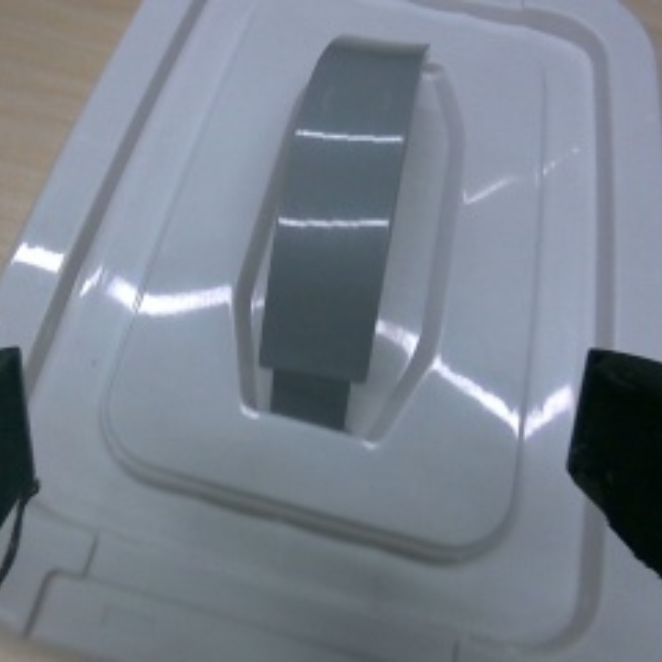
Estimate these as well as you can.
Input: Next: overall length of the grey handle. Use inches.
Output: I'd say 3.7 inches.
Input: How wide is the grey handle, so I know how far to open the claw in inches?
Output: Close to 1.0 inches.
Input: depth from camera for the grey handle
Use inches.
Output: Approximately 5.0 inches.
